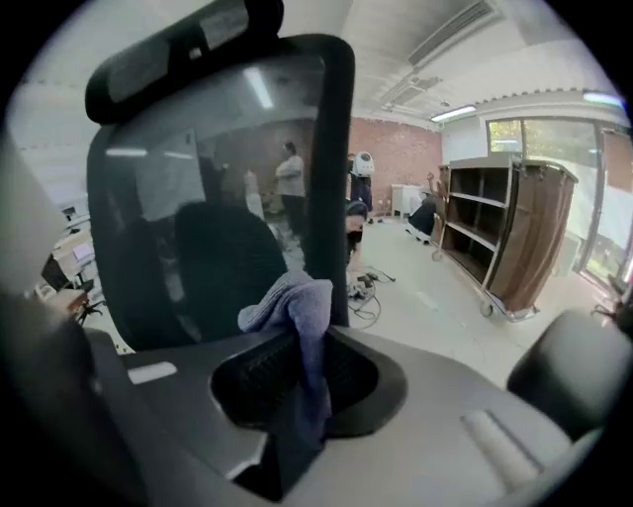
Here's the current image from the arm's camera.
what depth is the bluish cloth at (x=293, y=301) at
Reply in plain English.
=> The camera sees the bluish cloth at (x=293, y=301) at a depth of 8.3 cm.
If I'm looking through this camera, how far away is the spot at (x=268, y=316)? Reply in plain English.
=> The spot at (x=268, y=316) is at a depth of 8.6 cm.
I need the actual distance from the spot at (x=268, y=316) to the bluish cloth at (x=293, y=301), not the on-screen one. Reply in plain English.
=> The spot at (x=268, y=316) and the bluish cloth at (x=293, y=301) are 2.1 cm apart.
